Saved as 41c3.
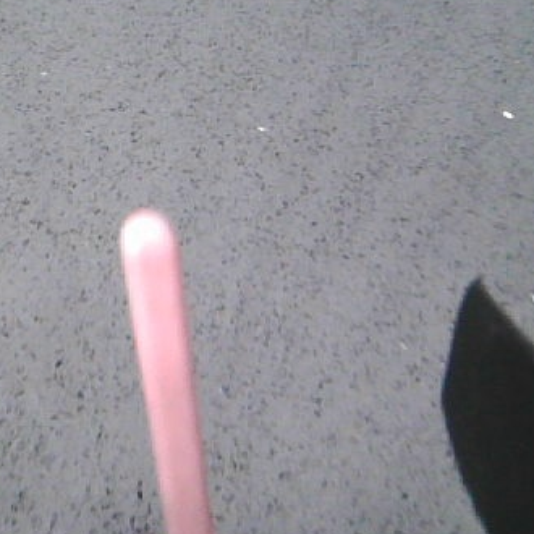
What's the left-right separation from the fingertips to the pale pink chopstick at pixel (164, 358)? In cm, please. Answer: Left by 0.7 centimeters.
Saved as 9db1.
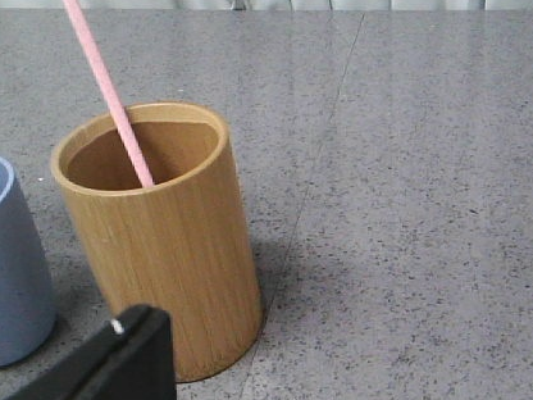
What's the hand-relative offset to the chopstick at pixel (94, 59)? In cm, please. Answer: Left by 12.8 centimeters; up by 1.3 centimeters; forward by 21.4 centimeters.
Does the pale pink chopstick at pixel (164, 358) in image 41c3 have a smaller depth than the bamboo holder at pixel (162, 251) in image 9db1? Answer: Yes.
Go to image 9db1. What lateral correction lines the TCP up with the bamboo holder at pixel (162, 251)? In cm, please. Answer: Left by 8.8 centimeters.
